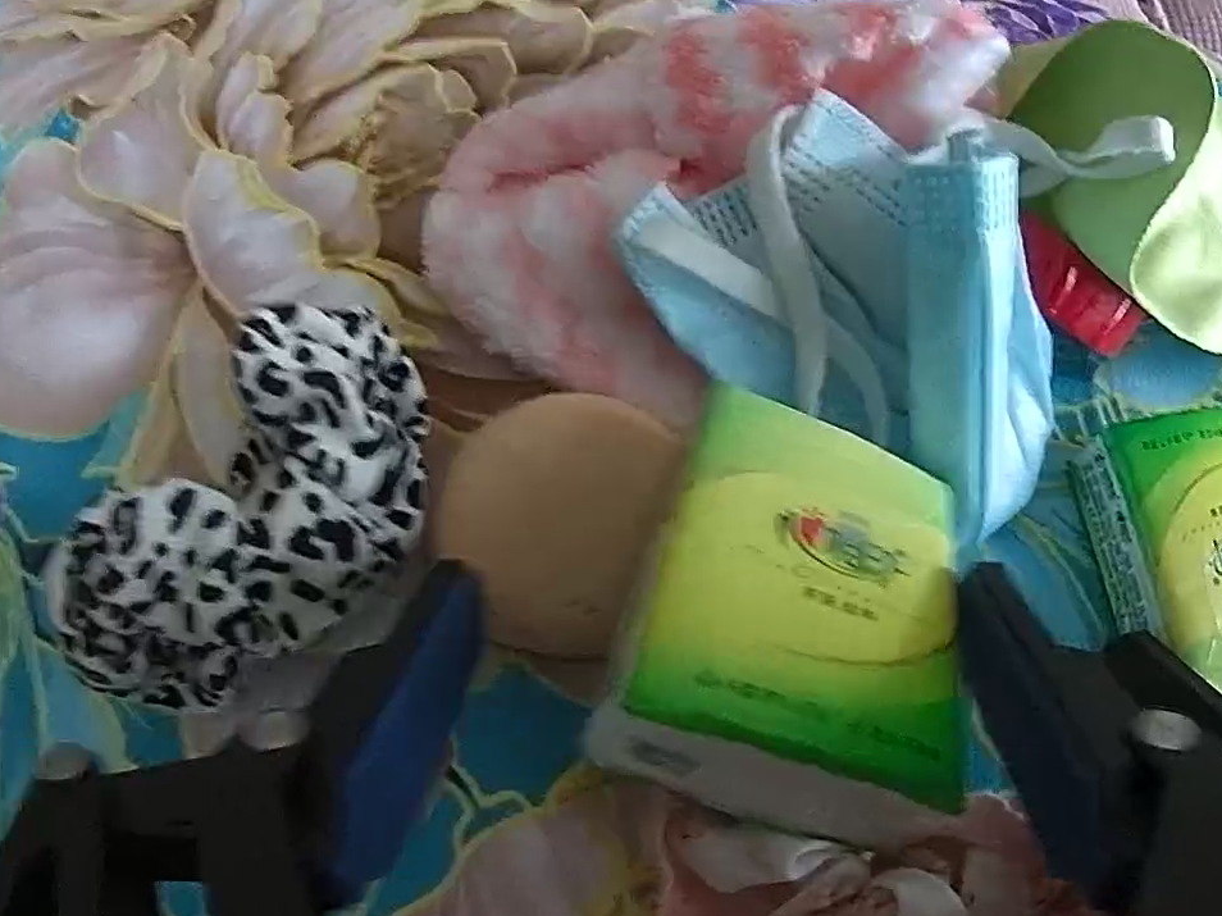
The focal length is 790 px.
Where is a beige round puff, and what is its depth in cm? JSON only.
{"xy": [548, 527], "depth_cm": 13.4}
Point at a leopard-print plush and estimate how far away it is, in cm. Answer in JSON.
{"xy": [267, 513], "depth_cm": 10.9}
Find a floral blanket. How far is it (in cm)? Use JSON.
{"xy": [73, 204], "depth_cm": 17.3}
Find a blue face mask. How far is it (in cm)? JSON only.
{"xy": [919, 283], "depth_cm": 12.4}
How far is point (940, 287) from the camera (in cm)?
12.3
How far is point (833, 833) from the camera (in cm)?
9.0
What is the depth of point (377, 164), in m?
0.20
